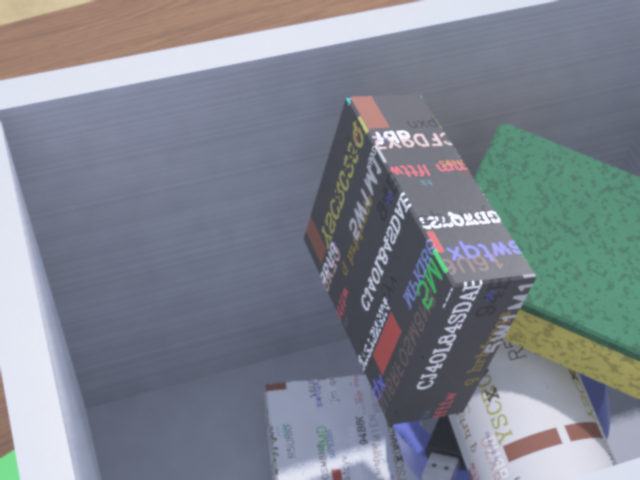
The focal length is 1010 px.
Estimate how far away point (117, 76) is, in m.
0.346
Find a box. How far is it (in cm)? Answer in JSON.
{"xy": [413, 258], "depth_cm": 31.1}
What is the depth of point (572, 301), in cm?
35.2
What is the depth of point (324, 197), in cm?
37.0
